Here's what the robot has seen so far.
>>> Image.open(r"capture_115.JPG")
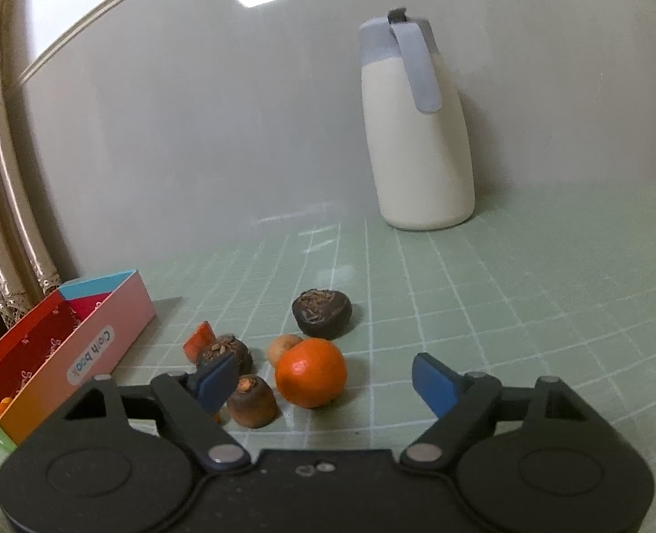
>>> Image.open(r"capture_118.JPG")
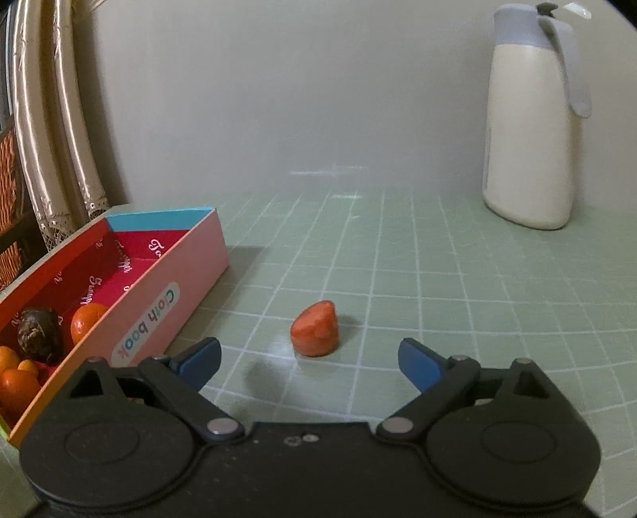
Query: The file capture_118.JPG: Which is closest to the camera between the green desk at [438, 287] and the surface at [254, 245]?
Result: The green desk at [438, 287].
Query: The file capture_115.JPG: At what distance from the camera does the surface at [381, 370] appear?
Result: 210 mm.
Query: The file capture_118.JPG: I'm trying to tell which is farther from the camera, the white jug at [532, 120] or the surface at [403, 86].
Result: The surface at [403, 86].
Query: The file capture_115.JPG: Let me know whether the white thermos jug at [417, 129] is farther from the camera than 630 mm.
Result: Nope.
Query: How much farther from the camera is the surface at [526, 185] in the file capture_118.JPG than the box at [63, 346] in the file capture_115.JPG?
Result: 44 mm.
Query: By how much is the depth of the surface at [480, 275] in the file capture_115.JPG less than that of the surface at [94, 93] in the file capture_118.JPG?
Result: 184 mm.
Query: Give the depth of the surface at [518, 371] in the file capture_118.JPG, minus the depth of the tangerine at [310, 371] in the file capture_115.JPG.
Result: -103 mm.
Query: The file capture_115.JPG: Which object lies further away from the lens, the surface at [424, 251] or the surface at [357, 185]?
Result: The surface at [357, 185].
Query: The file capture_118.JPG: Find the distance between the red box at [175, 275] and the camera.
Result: 197 mm.
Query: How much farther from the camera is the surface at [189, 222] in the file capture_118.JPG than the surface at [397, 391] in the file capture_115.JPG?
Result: 72 mm.
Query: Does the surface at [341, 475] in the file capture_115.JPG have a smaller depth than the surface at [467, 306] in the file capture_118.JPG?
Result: Yep.
